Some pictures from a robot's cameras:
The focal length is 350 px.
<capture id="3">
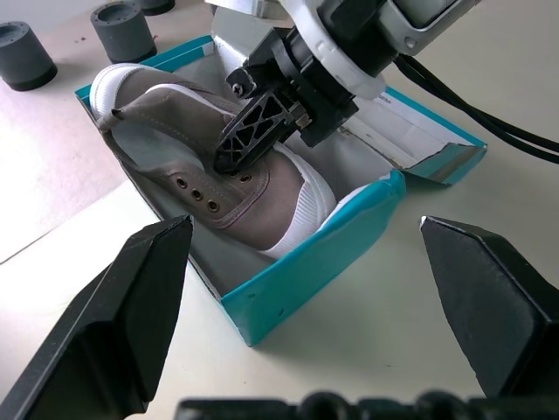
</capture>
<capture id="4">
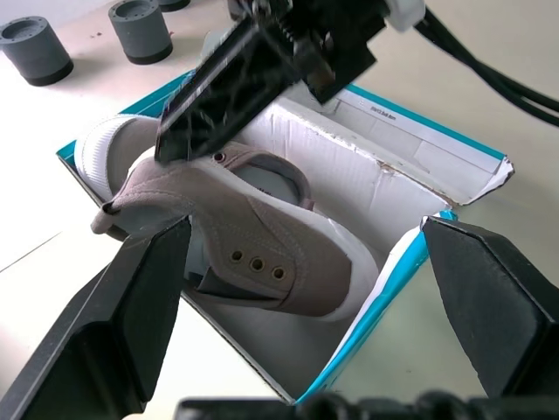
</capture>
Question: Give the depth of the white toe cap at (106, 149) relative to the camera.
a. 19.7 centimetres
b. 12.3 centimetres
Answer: a

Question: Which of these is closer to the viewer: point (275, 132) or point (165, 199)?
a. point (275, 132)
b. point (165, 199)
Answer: b

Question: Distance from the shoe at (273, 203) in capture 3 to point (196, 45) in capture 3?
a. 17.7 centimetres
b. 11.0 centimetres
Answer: a

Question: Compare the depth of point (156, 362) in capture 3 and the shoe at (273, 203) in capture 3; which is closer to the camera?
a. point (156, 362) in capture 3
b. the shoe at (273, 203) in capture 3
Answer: a

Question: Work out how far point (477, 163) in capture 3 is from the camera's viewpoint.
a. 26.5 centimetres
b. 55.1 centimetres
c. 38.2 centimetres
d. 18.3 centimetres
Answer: a

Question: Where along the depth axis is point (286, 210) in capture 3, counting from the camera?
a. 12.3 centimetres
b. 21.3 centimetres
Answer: b

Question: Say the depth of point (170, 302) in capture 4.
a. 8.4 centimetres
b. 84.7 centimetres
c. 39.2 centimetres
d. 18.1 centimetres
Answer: a

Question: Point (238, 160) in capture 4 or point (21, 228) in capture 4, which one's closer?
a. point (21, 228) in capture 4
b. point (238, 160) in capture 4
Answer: b

